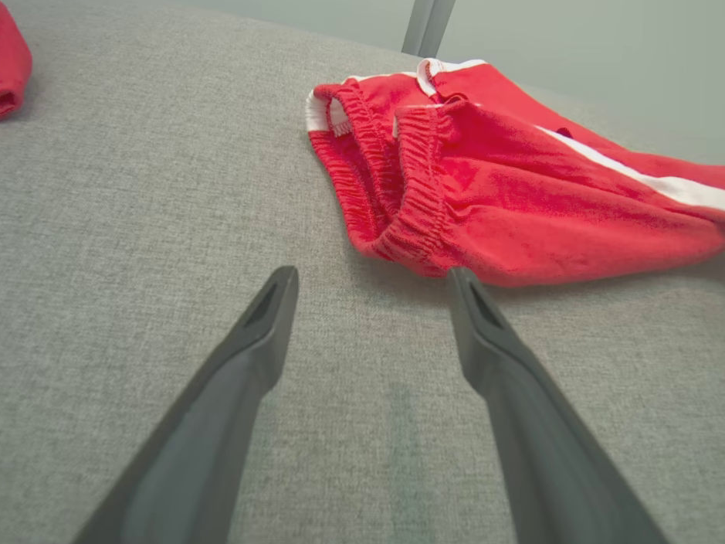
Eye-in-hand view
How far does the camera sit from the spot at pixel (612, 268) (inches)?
6.7
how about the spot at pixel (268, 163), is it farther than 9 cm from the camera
yes
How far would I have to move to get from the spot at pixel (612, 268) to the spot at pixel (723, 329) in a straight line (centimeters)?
8.6
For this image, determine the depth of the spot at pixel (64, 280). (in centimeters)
13.2
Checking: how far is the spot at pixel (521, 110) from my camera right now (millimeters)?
259
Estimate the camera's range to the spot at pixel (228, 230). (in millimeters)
161
